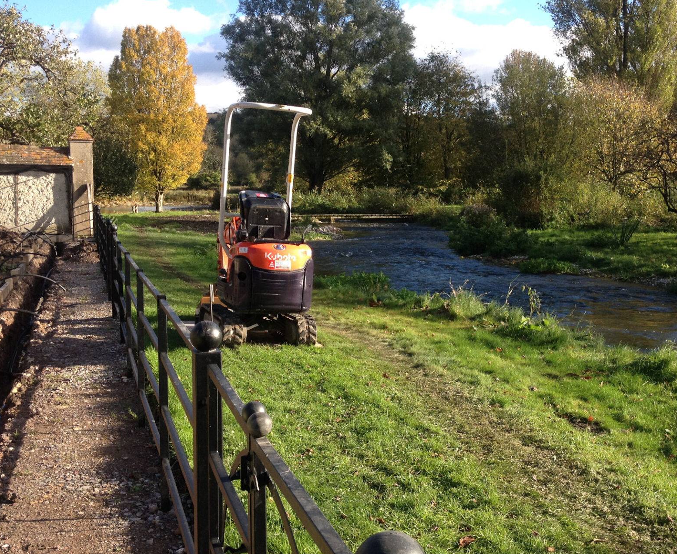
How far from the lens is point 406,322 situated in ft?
35.6

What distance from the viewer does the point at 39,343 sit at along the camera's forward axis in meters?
7.57

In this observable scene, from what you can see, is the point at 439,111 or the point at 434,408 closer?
the point at 434,408

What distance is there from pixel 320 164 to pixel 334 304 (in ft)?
93.5

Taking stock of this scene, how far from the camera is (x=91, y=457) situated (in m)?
4.56

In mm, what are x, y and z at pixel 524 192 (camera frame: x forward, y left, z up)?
(25116, -6944, 3143)

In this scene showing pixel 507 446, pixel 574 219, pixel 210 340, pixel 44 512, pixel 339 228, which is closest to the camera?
pixel 210 340

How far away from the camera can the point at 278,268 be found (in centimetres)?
742

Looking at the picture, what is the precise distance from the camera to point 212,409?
2.41 metres

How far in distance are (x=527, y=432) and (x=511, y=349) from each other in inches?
129

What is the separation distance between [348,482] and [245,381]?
2.33 meters

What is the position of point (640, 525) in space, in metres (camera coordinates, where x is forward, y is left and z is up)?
(4.36, -1.96, -1.61)

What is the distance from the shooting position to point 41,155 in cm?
1772

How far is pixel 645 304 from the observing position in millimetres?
13987

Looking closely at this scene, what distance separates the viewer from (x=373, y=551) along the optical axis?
1018mm

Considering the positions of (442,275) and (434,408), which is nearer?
(434,408)

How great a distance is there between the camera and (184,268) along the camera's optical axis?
1536cm

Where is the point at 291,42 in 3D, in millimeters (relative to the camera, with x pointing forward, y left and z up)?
(36896, 2549, 12703)

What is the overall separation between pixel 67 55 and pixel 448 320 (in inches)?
776

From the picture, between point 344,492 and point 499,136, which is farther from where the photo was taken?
point 499,136

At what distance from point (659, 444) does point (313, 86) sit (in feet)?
108

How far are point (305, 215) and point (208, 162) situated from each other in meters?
33.2

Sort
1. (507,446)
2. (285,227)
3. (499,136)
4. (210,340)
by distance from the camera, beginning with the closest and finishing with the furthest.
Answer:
(210,340) < (507,446) < (285,227) < (499,136)
